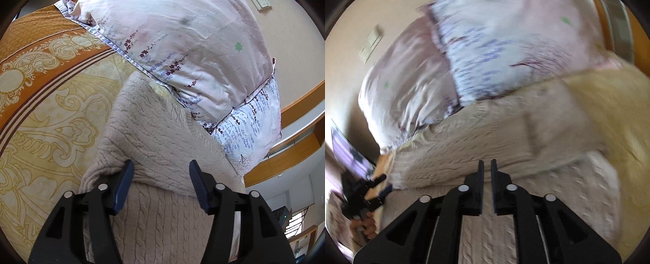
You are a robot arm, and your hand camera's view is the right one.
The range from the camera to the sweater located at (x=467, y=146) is 22.1 cm.
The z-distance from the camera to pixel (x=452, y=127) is 29.4 cm.
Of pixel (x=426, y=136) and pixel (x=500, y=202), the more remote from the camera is pixel (x=426, y=136).
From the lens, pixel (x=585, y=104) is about 16.0 cm away.
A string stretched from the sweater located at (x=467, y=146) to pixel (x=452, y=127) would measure 9.5 cm.
